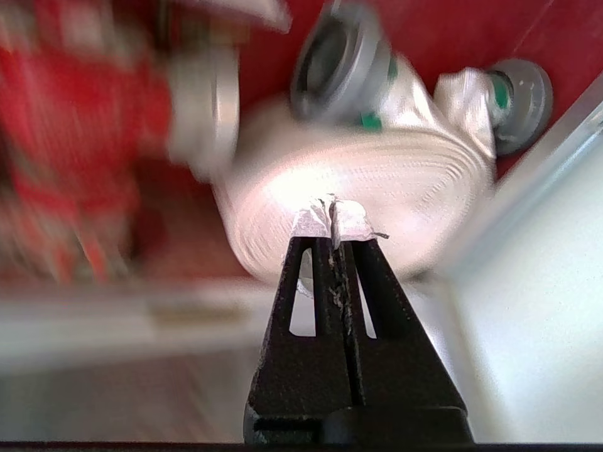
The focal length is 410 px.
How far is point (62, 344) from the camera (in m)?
0.344
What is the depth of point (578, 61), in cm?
38.9
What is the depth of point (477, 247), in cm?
44.0
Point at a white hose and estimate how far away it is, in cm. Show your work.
Position in the image: (414, 173)
Edge pixels: (221, 176), (492, 165)
Apparent span = sqrt((492 - 221)**2 + (176 - 165)**2) = 271 px
Actual span ~ 27.3 cm
Distance from the camera = focal length * actual span / apparent span = 410 * 27.3 / 271 = 41.3 cm
